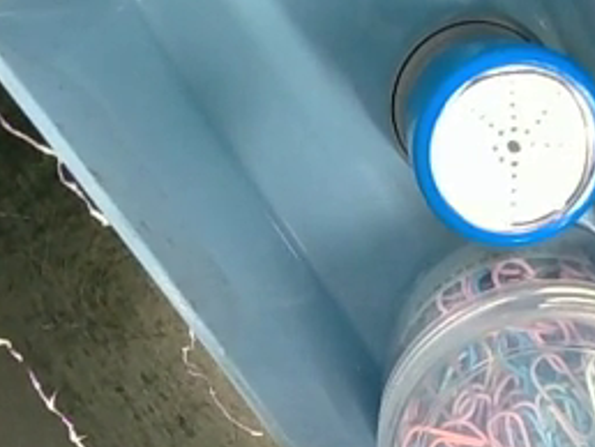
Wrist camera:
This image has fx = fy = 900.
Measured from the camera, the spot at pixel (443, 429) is 15.4 cm away.
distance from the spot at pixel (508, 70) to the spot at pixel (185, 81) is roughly 8.4 cm
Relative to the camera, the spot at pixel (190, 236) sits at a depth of 14.5 cm.
